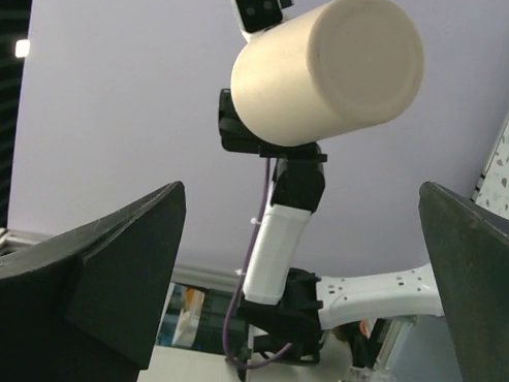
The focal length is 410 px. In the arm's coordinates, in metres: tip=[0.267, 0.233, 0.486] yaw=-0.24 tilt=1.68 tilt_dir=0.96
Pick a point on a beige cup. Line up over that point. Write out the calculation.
Beige cup: at (328, 73)
Going straight down, the gripper lands: right of the picture
Offset right in the picture ≈ 0.030 m, ignoring height (the point only appears left of the landing spot because of the viewpoint)
Offset up in the picture ≈ 0.049 m
Picture right, in the arm's axes = (cos(yaw), sin(yaw)) = (cos(-0.24), sin(-0.24)) = (0.971, -0.238)
Picture up, in the arm's axes = (-sin(yaw), cos(yaw)) = (0.238, 0.971)
Move = offset right × picture right + offset up × picture up = 0.030 × (0.971, -0.238) + 0.049 × (0.238, 0.971) = (0.041, 0.040) m
Target = tip + move = (0.267, 0.233) + (0.041, 0.040) = (0.308, 0.273) m
Length of the move = √(0.041² + 0.040²) = 0.057 m
Lined up before the move (within 0.02 m)? 0.057 ≥ 0.02, so no
